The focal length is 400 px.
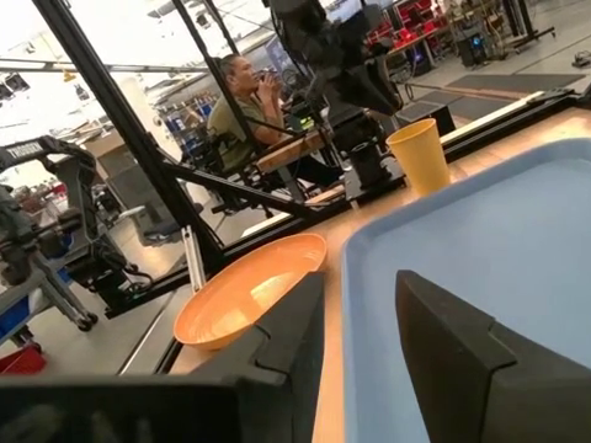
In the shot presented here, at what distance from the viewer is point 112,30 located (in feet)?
14.935

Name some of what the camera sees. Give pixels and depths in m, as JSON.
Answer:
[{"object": "person", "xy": [229, 123], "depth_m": 2.361}]

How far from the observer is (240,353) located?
0.063 m

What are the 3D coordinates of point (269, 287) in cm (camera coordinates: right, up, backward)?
(-4.0, -10.3, -63.0)

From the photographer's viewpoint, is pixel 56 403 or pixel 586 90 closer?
pixel 56 403

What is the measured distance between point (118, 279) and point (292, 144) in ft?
4.717

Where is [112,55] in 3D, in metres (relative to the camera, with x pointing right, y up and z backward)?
(-2.024, 1.844, -4.600)

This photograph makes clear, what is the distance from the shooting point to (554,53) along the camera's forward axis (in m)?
4.051

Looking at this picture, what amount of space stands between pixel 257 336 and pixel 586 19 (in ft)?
20.373

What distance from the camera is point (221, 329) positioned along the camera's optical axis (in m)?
0.583

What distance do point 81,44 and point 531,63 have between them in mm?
4689

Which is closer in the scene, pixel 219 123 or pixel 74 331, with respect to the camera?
pixel 219 123

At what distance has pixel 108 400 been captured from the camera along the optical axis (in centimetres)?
3.5

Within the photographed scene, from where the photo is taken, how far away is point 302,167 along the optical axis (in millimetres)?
2281

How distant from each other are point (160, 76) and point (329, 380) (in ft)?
16.459

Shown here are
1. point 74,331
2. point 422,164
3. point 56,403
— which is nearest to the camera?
point 56,403

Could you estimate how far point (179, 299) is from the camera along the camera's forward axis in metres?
0.798

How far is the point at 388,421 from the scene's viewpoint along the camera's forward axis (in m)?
0.297
